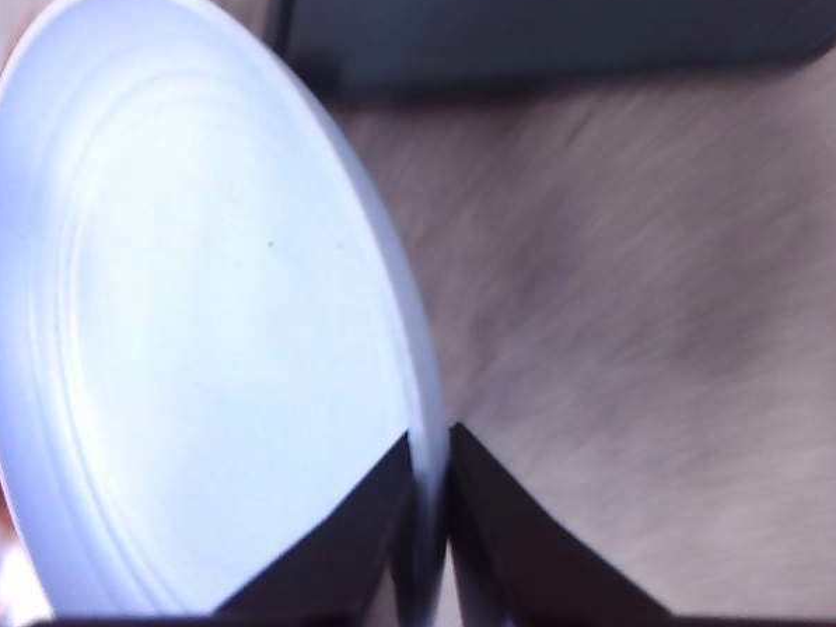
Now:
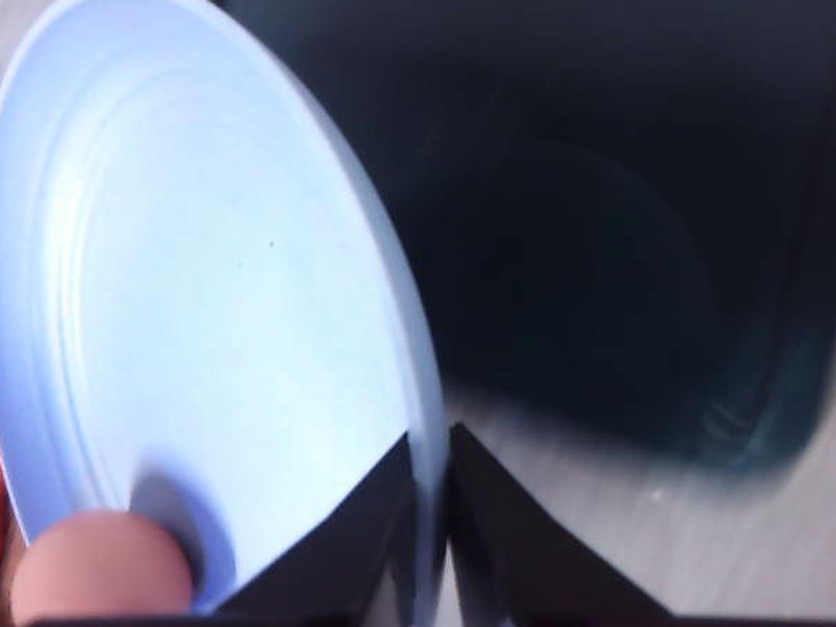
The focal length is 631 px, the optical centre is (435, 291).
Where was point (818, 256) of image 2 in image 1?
out of view
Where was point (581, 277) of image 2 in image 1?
out of view
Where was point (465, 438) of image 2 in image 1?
on the gripper
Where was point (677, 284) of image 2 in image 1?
out of view
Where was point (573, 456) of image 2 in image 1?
[669, 83]
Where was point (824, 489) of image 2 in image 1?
out of view
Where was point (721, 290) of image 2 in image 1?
out of view
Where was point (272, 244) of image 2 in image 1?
moved
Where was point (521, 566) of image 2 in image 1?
on the gripper
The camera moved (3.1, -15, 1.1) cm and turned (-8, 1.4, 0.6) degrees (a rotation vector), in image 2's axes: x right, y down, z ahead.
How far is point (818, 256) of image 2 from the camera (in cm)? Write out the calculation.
Match in image 1: out of view, so can't triangulate
Estimated depth ≈ 15.1 cm
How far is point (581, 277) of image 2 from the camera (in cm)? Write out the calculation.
Match in image 1: out of view, so can't triangulate
Estimated depth ≈ 18.5 cm
